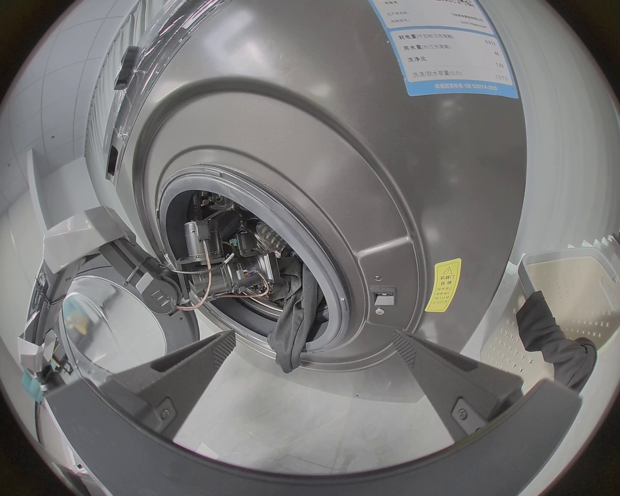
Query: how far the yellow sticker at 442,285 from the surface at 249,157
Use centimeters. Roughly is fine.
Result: approximately 17 centimeters
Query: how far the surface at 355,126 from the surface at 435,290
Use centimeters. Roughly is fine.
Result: approximately 12 centimeters
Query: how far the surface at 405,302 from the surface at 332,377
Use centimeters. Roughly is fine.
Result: approximately 28 centimeters
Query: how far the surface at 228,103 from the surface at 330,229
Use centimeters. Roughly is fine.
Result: approximately 12 centimeters
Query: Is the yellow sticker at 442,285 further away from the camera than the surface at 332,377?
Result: no
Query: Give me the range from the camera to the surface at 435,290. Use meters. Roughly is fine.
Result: approximately 0.11 meters
